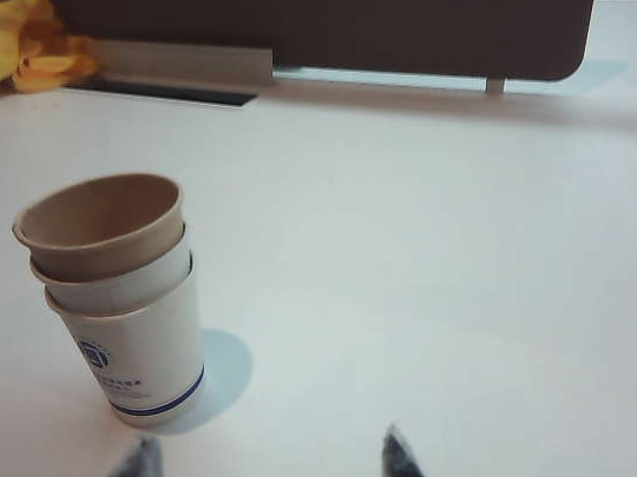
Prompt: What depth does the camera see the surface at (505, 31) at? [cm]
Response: 67.2

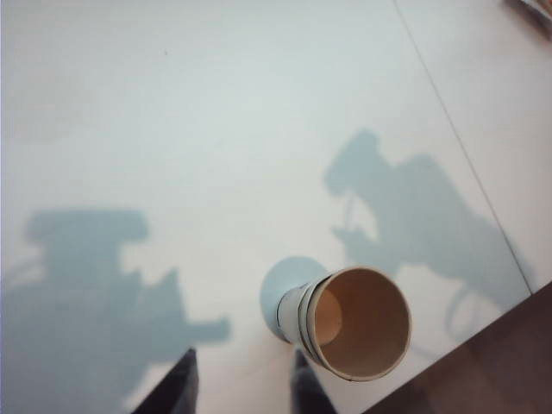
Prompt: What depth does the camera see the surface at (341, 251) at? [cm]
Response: 41.0

